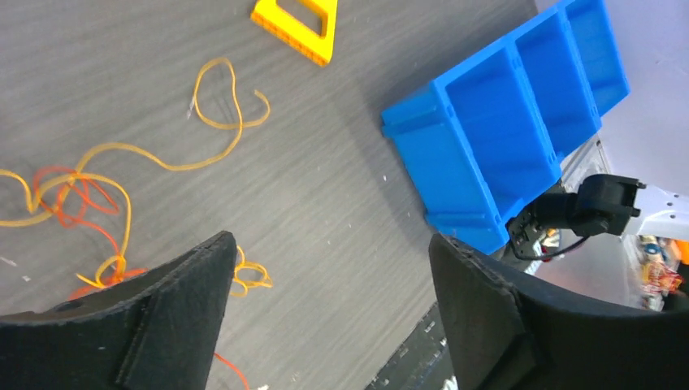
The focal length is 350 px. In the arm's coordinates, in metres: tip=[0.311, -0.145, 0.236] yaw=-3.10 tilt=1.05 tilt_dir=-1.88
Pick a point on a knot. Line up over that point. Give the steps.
Knot: pixel (77, 192)
Where the gripper would land: (219, 230)
Offset right in the picture: about -0.114 m
Offset up in the picture: about 0.033 m
Picture right, in the arm's axes = (cos(yaw), sin(yaw)) = (cos(-3.10), sin(-3.10)) = (-0.999, -0.042)
Picture up, in the arm's axes = (-sin(yaw), cos(yaw)) = (0.042, -0.999)
Move = offset right * picture right + offset up * picture up = -0.114 * (-0.999, -0.042) + 0.033 * (0.042, -0.999) = (0.115, -0.028) m
New position = tip + move = (0.311, -0.145) + (0.115, -0.028) = (0.426, -0.173) m
Length of the move = sqrt(0.115^2 + (-0.028)^2) = 0.118 m
Lined up before moving (within 0.02 m)? 0.118 >= 0.02, so no
